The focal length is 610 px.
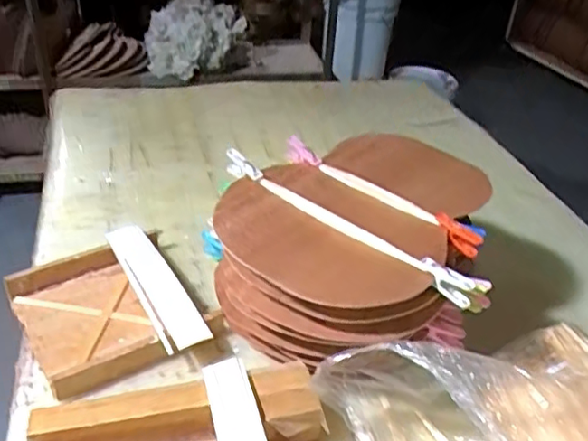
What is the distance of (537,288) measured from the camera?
0.810 metres

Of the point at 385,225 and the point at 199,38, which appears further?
the point at 199,38

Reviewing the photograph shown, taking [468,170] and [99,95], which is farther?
[99,95]

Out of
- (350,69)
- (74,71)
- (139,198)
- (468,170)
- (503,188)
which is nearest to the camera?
(468,170)

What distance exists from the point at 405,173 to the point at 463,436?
0.295 metres

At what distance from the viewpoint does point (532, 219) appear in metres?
1.142

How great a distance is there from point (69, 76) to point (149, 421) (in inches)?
52.66

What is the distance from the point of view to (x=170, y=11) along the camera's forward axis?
160.4 cm

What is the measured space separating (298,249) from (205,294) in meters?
0.227

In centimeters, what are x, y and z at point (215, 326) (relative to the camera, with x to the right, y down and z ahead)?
(-9.1, 12.4, 71.5)

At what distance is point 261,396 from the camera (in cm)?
60.7

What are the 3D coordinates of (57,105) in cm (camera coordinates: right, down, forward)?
(-40.4, -19.7, 104.9)

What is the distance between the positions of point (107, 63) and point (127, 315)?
105.5 centimetres

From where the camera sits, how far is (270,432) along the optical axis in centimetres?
59.0

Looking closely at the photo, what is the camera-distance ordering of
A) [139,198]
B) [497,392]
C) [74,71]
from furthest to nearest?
[74,71], [139,198], [497,392]

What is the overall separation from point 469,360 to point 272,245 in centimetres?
21.8

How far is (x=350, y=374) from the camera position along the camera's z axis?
625mm

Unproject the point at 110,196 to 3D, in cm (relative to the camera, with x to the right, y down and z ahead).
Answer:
(-28.4, -3.7, 95.3)

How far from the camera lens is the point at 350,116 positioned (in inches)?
46.01

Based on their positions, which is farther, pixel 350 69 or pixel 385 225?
pixel 350 69

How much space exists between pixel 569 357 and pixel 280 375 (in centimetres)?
29.7

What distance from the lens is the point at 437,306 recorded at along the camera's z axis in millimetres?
589

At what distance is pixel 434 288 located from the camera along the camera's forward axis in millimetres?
571
